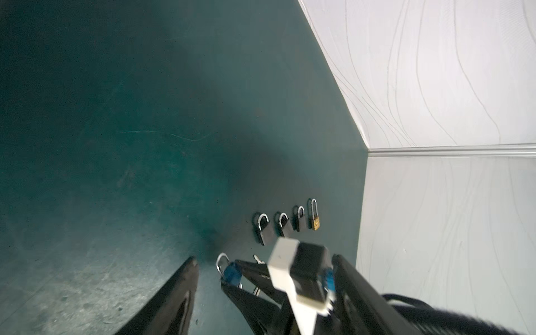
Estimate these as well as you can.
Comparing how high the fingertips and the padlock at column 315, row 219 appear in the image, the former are lower.
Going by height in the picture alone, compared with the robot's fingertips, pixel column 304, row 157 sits higher.
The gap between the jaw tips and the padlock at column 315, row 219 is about 16.3 inches.
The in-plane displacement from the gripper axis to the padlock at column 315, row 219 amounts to 5.3 inches right and 9.9 inches down.
